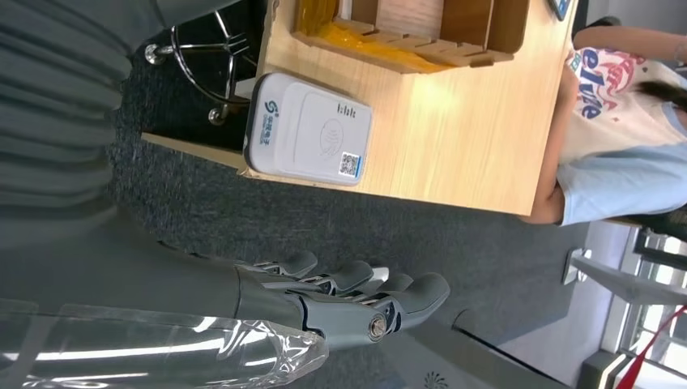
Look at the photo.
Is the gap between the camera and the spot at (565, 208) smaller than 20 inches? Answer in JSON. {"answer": false}
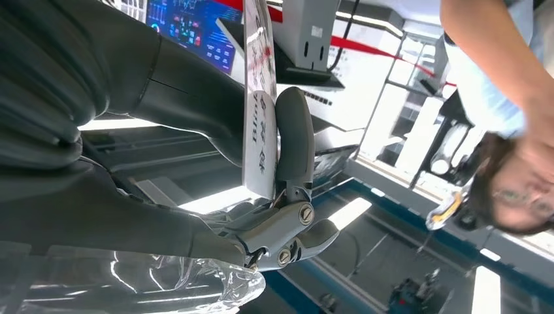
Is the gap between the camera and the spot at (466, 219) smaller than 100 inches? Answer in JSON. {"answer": true}
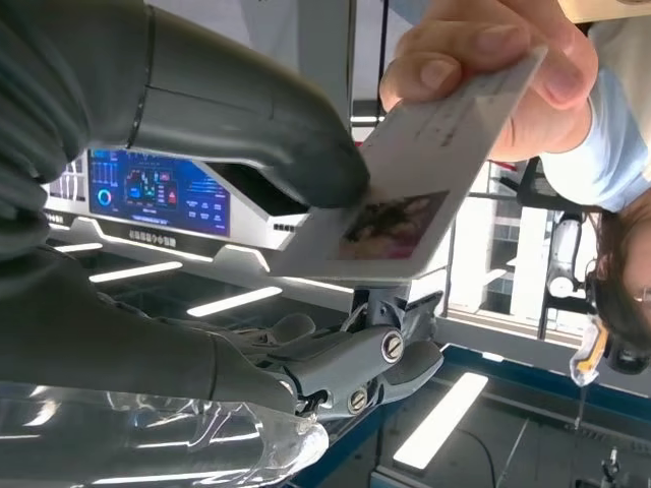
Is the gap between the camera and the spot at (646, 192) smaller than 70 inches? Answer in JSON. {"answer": true}
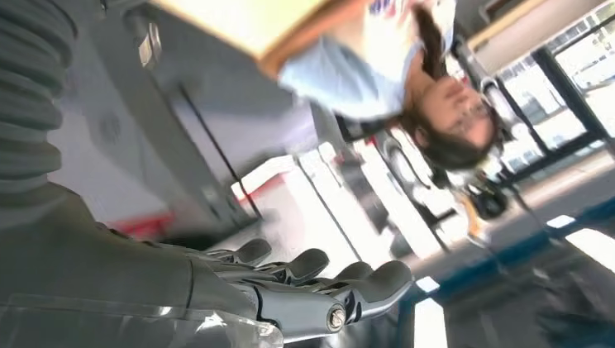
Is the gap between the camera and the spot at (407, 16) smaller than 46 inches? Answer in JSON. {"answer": true}
